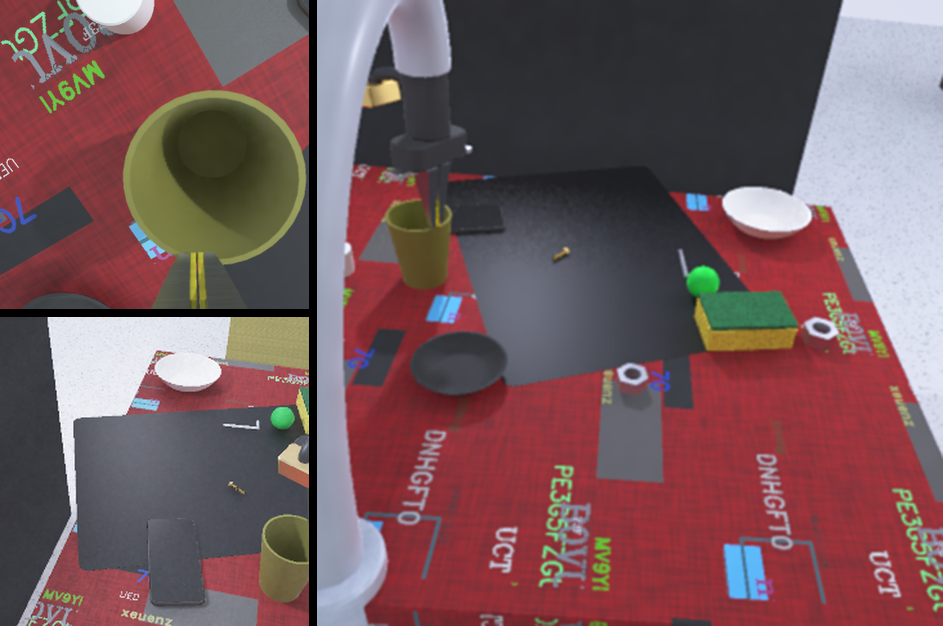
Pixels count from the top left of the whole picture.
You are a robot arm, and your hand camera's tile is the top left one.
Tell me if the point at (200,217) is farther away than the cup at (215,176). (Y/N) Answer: N
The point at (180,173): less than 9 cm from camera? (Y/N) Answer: N
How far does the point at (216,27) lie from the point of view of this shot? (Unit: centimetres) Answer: 20.7 cm
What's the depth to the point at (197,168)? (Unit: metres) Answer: 0.227 m
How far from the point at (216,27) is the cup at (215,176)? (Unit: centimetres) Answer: 10.5 cm
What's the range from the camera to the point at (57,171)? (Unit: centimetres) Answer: 25.1 cm
